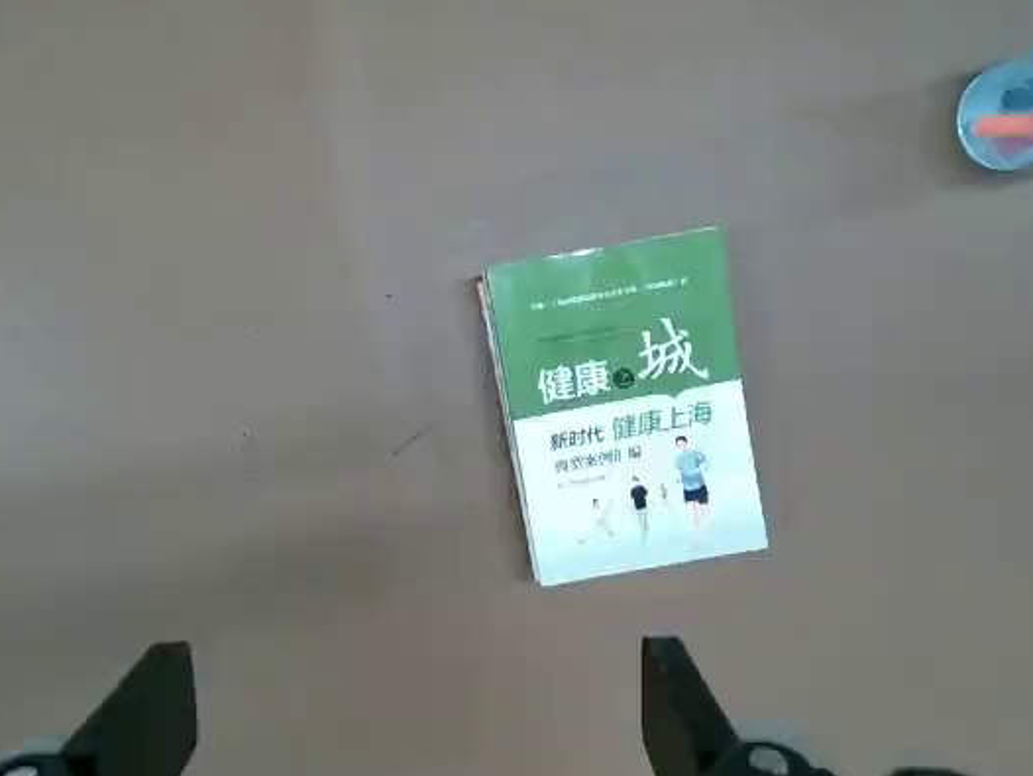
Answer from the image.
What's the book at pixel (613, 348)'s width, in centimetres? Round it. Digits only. 17
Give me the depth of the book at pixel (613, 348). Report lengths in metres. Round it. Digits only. 0.55
